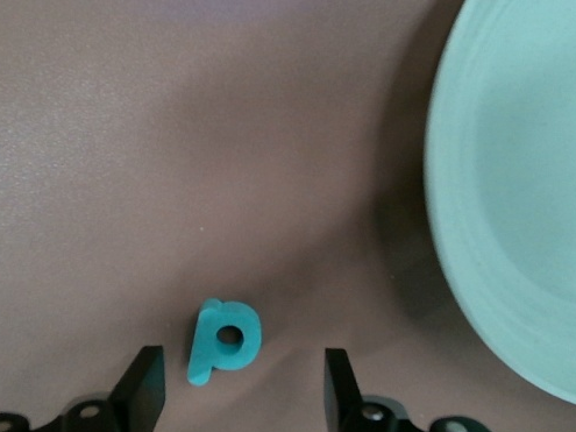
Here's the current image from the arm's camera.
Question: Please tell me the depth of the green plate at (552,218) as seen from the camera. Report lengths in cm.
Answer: around 17.1 centimeters

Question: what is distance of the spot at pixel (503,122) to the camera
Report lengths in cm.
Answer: around 16.0 centimeters

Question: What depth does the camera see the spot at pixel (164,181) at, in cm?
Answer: around 15.7 centimeters

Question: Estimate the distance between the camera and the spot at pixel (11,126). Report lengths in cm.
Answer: around 14.7 centimeters

